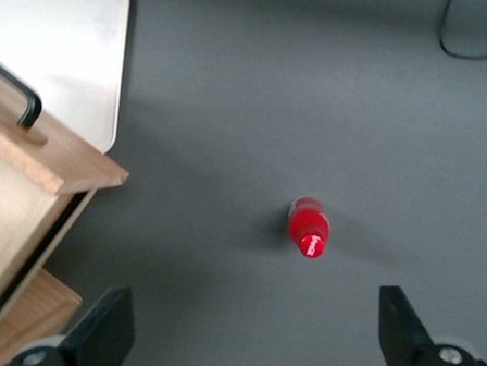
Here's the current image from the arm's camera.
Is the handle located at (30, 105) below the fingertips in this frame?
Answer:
No.
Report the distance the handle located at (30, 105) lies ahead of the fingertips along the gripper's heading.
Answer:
Around 9.1 in to go.
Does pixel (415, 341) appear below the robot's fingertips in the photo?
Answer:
Yes.
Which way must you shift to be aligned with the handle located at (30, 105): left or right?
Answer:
The answer is left.
